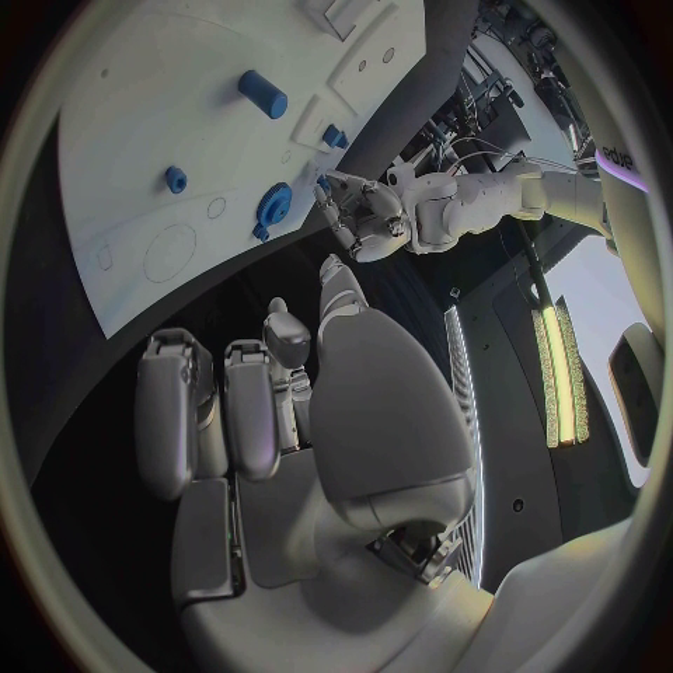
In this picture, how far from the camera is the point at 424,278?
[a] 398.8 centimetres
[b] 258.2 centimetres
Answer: b
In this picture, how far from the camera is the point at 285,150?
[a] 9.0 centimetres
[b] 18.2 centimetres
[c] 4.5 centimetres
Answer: b
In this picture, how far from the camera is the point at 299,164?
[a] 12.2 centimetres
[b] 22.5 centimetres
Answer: b
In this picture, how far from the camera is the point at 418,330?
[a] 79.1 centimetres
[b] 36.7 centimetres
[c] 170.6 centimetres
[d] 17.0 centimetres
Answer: c
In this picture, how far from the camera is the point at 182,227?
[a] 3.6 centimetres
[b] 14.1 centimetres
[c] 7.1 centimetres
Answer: b
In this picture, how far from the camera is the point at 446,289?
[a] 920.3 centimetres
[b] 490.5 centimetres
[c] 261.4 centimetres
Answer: c
